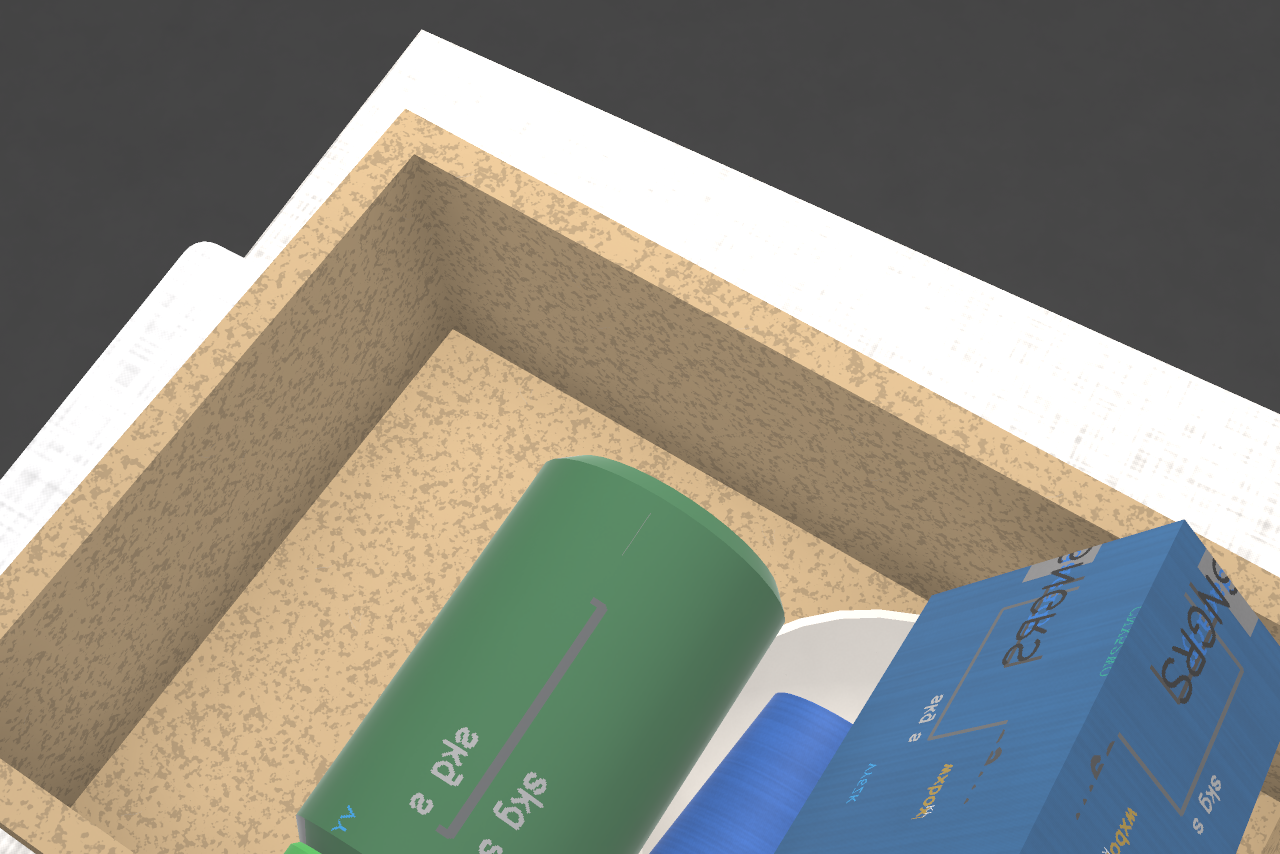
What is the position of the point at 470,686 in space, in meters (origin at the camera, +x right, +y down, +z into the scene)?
(-0.045, 0.068, 0.473)

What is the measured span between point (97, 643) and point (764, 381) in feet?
0.763

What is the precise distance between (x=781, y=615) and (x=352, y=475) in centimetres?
22.8

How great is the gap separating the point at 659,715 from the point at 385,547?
0.213 meters

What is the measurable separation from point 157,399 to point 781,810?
23.1cm

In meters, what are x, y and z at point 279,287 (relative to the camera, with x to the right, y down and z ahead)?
(-0.117, -0.045, 0.581)

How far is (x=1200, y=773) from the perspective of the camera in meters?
0.458

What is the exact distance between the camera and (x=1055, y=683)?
461 millimetres

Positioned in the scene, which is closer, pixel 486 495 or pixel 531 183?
pixel 531 183

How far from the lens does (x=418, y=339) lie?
2.243 ft

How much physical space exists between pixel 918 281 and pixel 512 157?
17.6 centimetres

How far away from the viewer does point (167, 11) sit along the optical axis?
1.966 m

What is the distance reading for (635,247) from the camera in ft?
1.919

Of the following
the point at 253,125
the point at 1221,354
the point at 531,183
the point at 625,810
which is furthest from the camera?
the point at 253,125

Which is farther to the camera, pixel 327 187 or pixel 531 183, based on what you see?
pixel 327 187

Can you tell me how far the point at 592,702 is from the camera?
47.1cm

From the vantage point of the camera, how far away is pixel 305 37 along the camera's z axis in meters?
1.946

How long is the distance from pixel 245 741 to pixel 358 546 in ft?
0.269

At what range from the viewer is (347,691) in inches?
25.21

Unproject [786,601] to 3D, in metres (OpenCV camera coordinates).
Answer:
(0.053, 0.064, 0.653)

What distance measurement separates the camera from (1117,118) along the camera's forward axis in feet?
6.158

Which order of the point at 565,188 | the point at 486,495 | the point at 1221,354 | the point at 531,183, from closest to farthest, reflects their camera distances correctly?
the point at 531,183
the point at 486,495
the point at 565,188
the point at 1221,354
